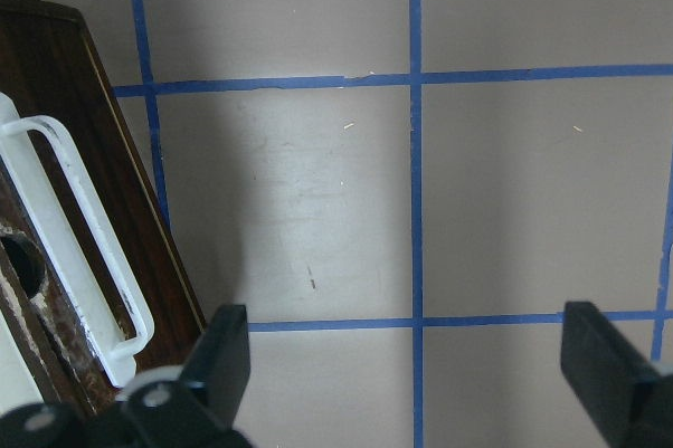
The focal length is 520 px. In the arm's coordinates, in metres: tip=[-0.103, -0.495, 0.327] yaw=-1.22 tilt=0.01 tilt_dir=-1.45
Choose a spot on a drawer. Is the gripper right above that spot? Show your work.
Drawer: at (66, 133)
Going straight down, the gripper lands at: (384, 156)
Offset right in the picture ≈ -0.195 m
Offset up in the picture ≈ 0.040 m
Picture right, in the arm's axes = (cos(yaw), sin(yaw)) = (cos(-1.22), sin(-1.22)) = (0.344, -0.939)
Picture up, in the arm's axes = (-sin(yaw), cos(yaw)) = (0.939, 0.344)
Move = offset right × picture right + offset up × picture up = -0.195 × (0.344, -0.939) + 0.040 × (0.939, 0.344) = (-0.030, 0.197) m
Target = tip + move = (-0.103, -0.495) + (-0.030, 0.197) = (-0.133, -0.298) m
Length of the move = √((-0.030)² + 0.197²) = 0.199 m
Lined up (within 0.02 m)? 0.199 ≥ 0.02, so no
